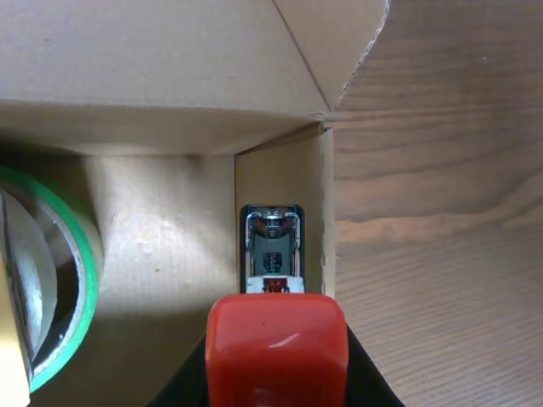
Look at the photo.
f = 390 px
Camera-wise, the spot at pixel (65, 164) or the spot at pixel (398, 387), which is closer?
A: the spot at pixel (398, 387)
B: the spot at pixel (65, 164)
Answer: B
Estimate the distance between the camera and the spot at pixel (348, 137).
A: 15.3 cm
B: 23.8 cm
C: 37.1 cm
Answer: B
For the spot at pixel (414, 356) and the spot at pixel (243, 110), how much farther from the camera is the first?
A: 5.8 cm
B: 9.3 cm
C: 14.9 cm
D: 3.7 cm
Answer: C
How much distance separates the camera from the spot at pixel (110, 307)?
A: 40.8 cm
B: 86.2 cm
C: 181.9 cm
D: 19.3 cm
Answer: D
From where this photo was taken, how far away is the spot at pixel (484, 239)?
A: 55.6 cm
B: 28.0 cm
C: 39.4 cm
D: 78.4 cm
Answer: B
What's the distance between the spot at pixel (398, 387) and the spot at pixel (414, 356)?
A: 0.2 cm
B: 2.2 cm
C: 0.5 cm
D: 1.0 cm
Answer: B
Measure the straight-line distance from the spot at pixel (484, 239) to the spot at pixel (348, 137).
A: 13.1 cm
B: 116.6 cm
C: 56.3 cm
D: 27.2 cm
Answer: A
